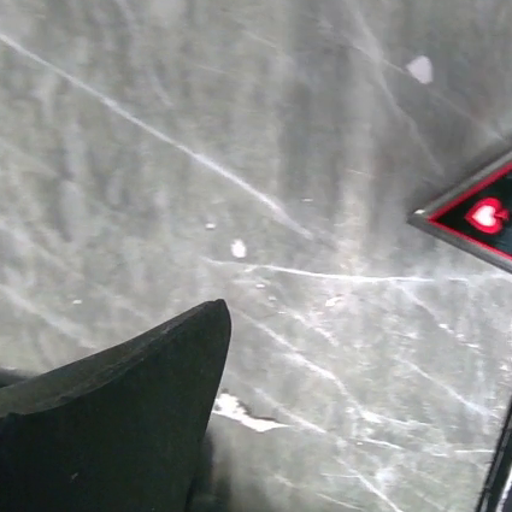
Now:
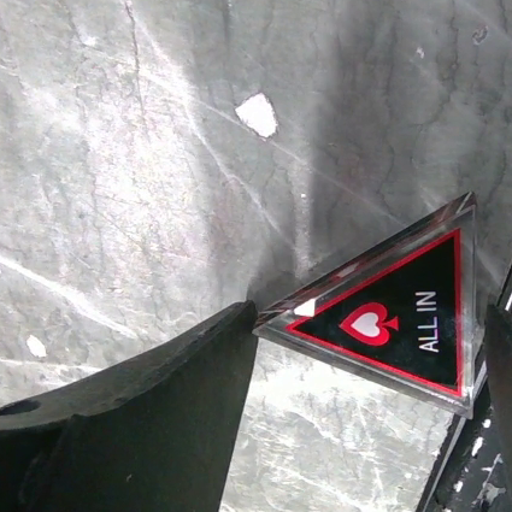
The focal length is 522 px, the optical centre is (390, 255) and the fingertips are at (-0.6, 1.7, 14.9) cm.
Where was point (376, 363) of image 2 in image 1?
[489, 248]
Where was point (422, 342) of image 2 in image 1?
out of view
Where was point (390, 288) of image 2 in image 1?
[502, 186]
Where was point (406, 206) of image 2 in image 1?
out of view
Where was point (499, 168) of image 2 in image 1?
out of view
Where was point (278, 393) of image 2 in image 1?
[410, 287]
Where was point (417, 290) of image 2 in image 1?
out of view
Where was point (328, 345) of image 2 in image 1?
[455, 233]
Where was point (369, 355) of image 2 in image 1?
[484, 241]
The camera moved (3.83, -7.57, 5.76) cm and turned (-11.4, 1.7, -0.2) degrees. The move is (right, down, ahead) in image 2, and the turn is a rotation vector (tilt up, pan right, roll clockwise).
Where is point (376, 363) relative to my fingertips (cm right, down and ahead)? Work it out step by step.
Same point in image 1: (489, 248)
Lens distortion: small
With the camera's turn undone = (489, 248) rotated by (11.4, -1.7, 0.2) degrees = (475, 143)
Shift in y = 143 − 363 = -220 px
Pixels from centre = 143 − 255 = -112 px
Depth = (focal length × move down − pixels from centre × move ahead) / shift = (522 × (-7.57) − (-112) × 5.76) / (-220) = (-3951.54 − (-645.12)) / (-220) = -3306.42 / (-220) = 15.0 cm
Right of the camera = (x − centre x) × depth / focal length = (376 − 390) × 15.0 / 522 = -0.4 cm
Down from the camera = (y − centre y) × depth / focal length = (363 − 255) × 15.0 / 522 = 3.1 cm
Offset = (right, down, depth) − fingertips = (-0.4, 3.1, 15.0) − (-0.6, 1.7, 14.9) = (0.2, 1.4, 0.1) cm
Would closing now pinch that exact spot? yes
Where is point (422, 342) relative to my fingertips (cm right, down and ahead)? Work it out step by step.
Same point in image 1: out of view, so can't triangulate
Depth ≈ 14.7 cm
Right of the camera = (x − centre x) × depth / focal length = (422 − 390) × 14.7 / 522 = 0.9 cm
Down from the camera = (y − centre y) × depth / focal length = (342 − 255) × 14.7 / 522 = 2.4 cm
Offset = (right, down, depth) − fingertips = (0.9, 2.4, 14.7) − (-0.6, 1.7, 14.9) = (1.5, 0.7, -0.2) cm
Would closing now pinch that exact spot? yes
